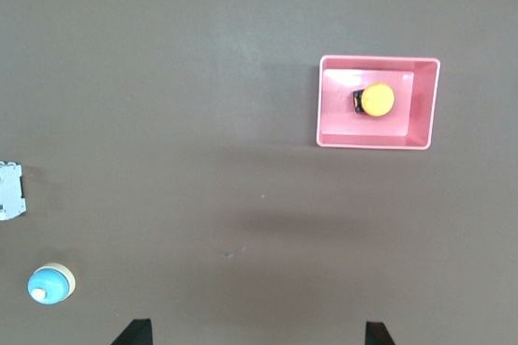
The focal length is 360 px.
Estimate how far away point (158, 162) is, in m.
0.538
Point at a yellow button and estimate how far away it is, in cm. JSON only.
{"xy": [378, 95], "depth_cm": 43.1}
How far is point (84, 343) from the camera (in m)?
0.625
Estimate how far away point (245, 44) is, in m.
0.494
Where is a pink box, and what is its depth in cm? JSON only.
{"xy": [343, 127], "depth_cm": 52.0}
